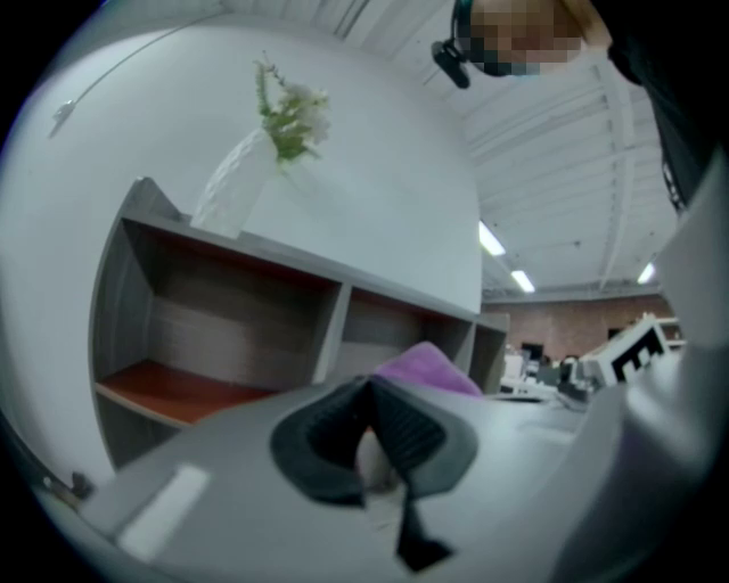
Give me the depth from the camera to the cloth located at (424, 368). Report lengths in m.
Maybe 0.166 m.
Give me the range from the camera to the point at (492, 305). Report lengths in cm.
495.6 cm, roughly.
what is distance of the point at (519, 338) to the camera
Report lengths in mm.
That's 3870 mm.
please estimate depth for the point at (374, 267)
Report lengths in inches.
Somewhere near 15.6 in.
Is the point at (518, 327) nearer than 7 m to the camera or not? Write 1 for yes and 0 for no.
1
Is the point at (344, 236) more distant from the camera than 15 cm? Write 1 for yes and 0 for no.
1
